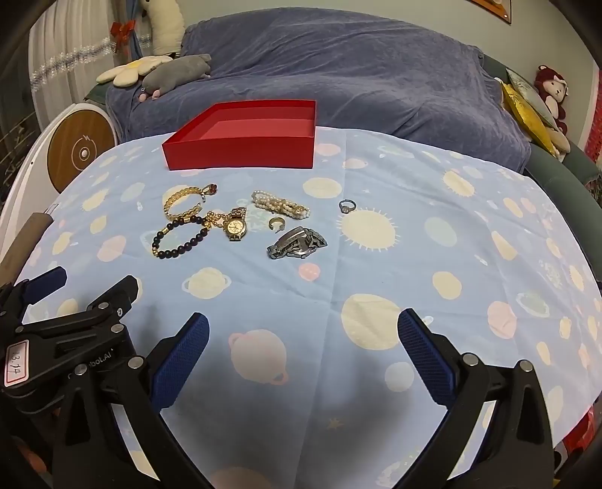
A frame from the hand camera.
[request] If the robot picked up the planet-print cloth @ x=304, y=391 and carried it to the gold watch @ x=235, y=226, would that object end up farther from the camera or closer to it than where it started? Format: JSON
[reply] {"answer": "farther"}
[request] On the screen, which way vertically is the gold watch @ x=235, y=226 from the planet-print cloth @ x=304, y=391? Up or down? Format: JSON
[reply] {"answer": "up"}
